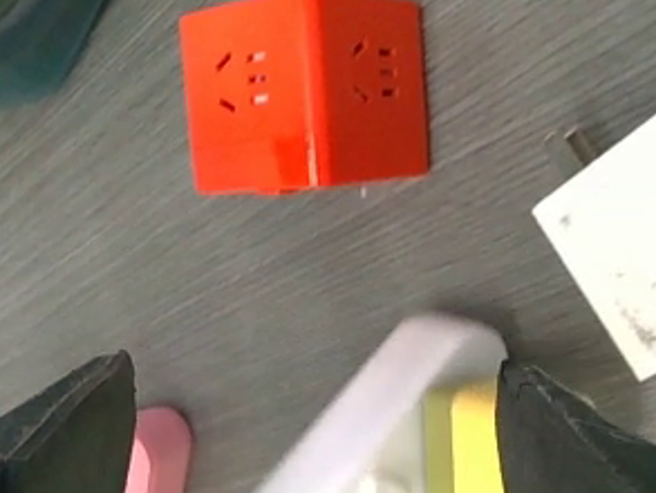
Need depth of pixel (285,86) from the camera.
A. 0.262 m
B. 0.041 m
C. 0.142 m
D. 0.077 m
A
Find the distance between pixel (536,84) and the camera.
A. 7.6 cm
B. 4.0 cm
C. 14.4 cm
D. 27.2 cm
D
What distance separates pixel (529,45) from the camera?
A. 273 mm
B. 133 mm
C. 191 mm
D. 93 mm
A
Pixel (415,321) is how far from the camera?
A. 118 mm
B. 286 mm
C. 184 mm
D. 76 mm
B
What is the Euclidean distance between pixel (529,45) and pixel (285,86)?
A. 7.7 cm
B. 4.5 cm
A
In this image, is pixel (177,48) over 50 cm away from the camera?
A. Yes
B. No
B
